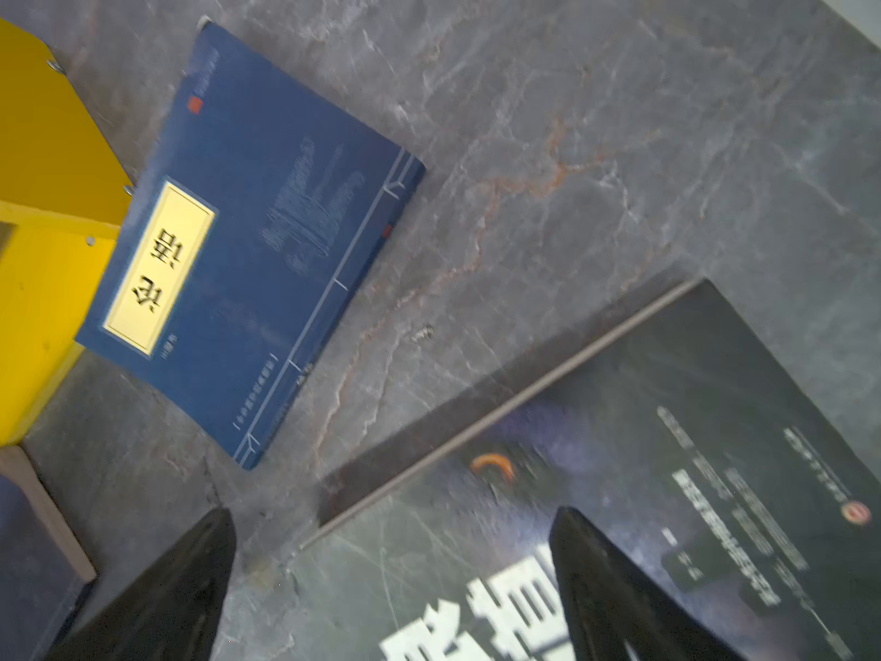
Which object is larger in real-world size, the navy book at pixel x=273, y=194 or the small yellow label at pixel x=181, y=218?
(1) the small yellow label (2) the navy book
(2) the navy book
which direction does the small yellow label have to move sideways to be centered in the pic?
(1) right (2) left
(1) right
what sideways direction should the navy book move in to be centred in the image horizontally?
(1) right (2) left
(1) right
